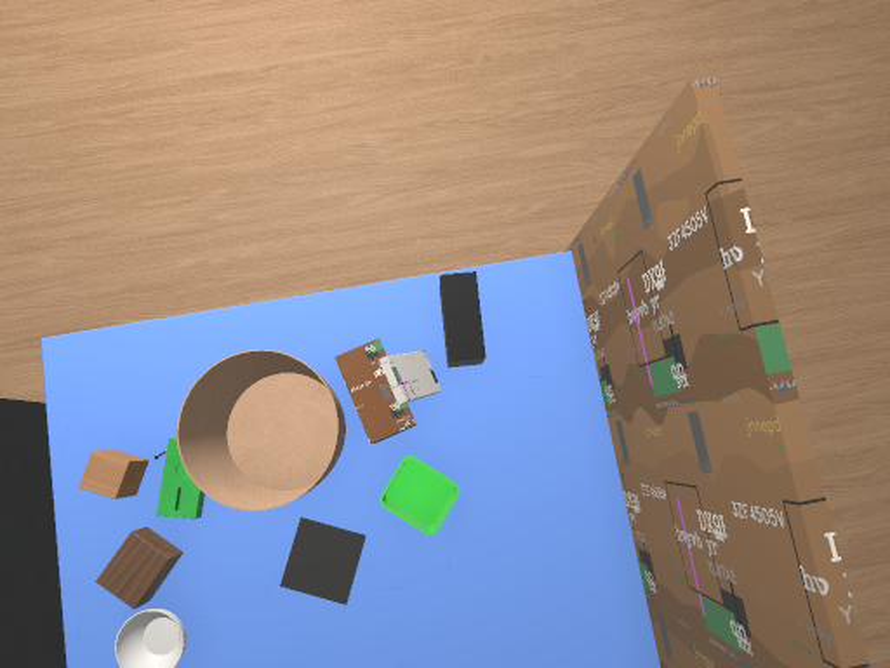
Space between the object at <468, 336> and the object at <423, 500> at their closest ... 13 centimetres
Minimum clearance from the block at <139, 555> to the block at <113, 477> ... 5 centimetres
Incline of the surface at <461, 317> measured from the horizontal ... 0 degrees
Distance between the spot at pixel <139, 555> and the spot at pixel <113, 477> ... 11 centimetres
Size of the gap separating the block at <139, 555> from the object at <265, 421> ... 12 centimetres
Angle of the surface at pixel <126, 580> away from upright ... 90 degrees
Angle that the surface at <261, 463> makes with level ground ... 0 degrees
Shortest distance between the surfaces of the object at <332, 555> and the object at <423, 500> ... 5 centimetres
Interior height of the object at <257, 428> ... 16 centimetres
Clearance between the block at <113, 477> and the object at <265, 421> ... 10 centimetres
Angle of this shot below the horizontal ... 80 degrees
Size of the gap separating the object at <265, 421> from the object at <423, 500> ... 7 centimetres
